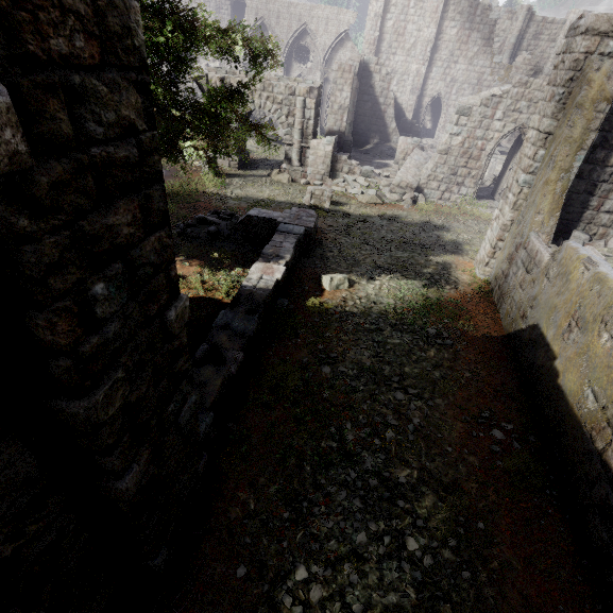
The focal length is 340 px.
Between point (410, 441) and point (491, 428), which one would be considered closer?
point (410, 441)

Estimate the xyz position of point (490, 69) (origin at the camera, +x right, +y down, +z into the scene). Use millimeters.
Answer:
(16926, -21760, 31763)

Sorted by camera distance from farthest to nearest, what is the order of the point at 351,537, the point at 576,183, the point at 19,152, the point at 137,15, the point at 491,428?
the point at 576,183
the point at 491,428
the point at 351,537
the point at 137,15
the point at 19,152

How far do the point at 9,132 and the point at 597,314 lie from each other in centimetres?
782

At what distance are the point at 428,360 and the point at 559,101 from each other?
7915mm

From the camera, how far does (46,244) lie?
5.56 ft

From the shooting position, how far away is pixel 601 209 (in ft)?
34.5

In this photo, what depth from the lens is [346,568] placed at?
4.45 meters

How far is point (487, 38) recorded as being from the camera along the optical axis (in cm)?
3070

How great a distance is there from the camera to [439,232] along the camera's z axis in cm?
1605

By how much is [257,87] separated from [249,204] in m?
7.20

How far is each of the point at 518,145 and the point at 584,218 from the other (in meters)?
10.1

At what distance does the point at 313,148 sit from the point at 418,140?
7.50 m

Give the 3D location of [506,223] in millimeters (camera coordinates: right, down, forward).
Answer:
(6544, -2703, 11108)

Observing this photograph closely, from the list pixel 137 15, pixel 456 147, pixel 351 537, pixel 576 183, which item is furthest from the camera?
pixel 456 147

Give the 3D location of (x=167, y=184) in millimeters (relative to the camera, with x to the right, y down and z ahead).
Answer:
(-7084, -6203, 17719)

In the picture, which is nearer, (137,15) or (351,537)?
(137,15)

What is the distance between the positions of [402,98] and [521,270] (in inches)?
1261

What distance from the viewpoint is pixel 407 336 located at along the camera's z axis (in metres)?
9.00

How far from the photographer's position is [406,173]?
19.8 m

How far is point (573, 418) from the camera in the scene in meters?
5.86

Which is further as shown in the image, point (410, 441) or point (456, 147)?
point (456, 147)

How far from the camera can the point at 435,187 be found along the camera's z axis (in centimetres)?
1976
